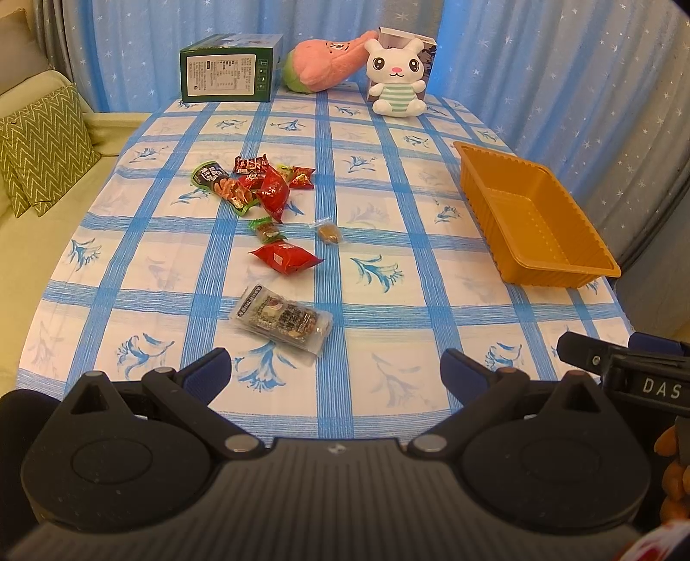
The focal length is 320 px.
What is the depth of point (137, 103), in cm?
103.0
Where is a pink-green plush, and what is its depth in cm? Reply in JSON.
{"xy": [317, 65], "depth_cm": 61.0}
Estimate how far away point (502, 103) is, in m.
0.824
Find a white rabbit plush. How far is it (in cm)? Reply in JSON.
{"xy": [396, 70], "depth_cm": 57.3}
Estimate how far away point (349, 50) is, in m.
0.620
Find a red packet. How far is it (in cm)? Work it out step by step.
Position in the image: (286, 258)
Edges: (277, 271), (292, 244)
Size in the image = sqrt((292 - 277)^2 + (271 - 244)^2) = 31 px
True size: about 3.0 cm
Distance = focal length * true size / size in the image = 320 * 3.0 / 31 = 31.0 cm
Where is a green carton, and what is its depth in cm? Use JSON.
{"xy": [224, 67], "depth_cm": 54.7}
